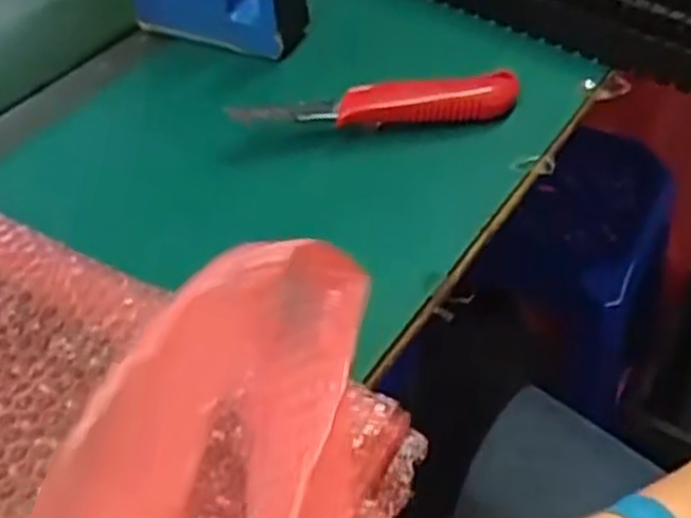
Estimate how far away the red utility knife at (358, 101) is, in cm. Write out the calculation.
Edge pixels: (234, 120), (519, 92)
Actual size across the line of sight ≈ 19.1 cm
Size in pixels = sqrt((519 - 234)^2 + (120 - 92)^2) = 286 px
Focal length ≈ 830 px
Distance = focal length * actual size / size in pixels = 830 * 19.1 / 286 = 55.4 cm
